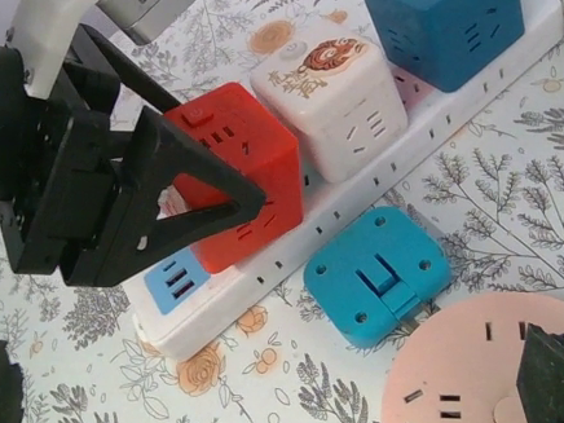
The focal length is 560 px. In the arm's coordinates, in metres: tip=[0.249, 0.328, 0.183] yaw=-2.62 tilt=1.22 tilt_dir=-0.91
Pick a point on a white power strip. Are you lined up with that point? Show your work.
White power strip: at (426, 135)
Spot straight below the gripper: below the image
Offset right in the image ~ 0.028 m
Offset up in the image ~ 0.187 m
Image right, in the arm's axes = (cos(yaw), sin(yaw)) = (cos(-2.62), sin(-2.62)) = (-0.867, -0.498)
Image up, in the arm's axes = (-sin(yaw), cos(yaw)) = (0.498, -0.867)
Move = offset right * image right + offset up * image up = 0.028 * (-0.867, -0.498) + 0.187 * (0.498, -0.867) = (0.069, -0.176) m
Target = tip + move = (0.249, 0.328) + (0.069, -0.176) = (0.318, 0.152) m
Distance to move = sqrt(0.069**2 + (-0.176)**2) = 0.189 m
Lined up (within 0.02 m)? 0.189 >= 0.02, so no
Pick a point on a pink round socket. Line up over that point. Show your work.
Pink round socket: at (470, 402)
Spot straight below the gripper: below the image
Offset right in the image ~ 0.020 m
Offset up in the image ~ 0.041 m
Image right, in the arm's axes = (cos(yaw), sin(yaw)) = (cos(-2.62), sin(-2.62)) = (-0.867, -0.498)
Image up, in the arm's axes = (-sin(yaw), cos(yaw)) = (0.498, -0.867)
Move = offset right * image right + offset up * image up = 0.020 * (-0.867, -0.498) + 0.041 * (0.498, -0.867) = (0.003, -0.046) m
Target = tip + move = (0.249, 0.328) + (0.003, -0.046) = (0.252, 0.282) m
Distance to move = sqrt(0.003**2 + (-0.046)**2) = 0.046 m
Already lined up (within 0.02 m)? 0.046 >= 0.02, so no
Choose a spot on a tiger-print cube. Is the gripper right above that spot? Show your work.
Tiger-print cube: at (342, 105)
Spot straight below the gripper: below the image
Offset right in the image ~ -0.005 m
Offset up in the image ~ 0.166 m
Image right, in the arm's axes = (cos(yaw), sin(yaw)) = (cos(-2.62), sin(-2.62)) = (-0.867, -0.498)
Image up, in the arm's axes = (-sin(yaw), cos(yaw)) = (0.498, -0.867)
Move = offset right * image right + offset up * image up = -0.005 * (-0.867, -0.498) + 0.166 * (0.498, -0.867) = (0.087, -0.141) m
Target = tip + move = (0.249, 0.328) + (0.087, -0.141) = (0.336, 0.187) m
Distance to move = sqrt(0.087**2 + (-0.141)**2) = 0.166 m
Lined up (within 0.02 m)? 0.166 >= 0.02, so no
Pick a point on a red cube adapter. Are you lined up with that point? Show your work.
Red cube adapter: at (230, 123)
Spot straight below the gripper: below the image
Offset right in the image ~ -0.053 m
Offset up in the image ~ 0.154 m
Image right, in the arm's axes = (cos(yaw), sin(yaw)) = (cos(-2.62), sin(-2.62)) = (-0.867, -0.498)
Image up, in the arm's axes = (-sin(yaw), cos(yaw)) = (0.498, -0.867)
Move = offset right * image right + offset up * image up = -0.053 * (-0.867, -0.498) + 0.154 * (0.498, -0.867) = (0.123, -0.107) m
Target = tip + move = (0.249, 0.328) + (0.123, -0.107) = (0.372, 0.221) m
Distance to move = sqrt(0.123**2 + (-0.107)**2) = 0.163 m
Lined up (within 0.02 m)? 0.163 >= 0.02, so no
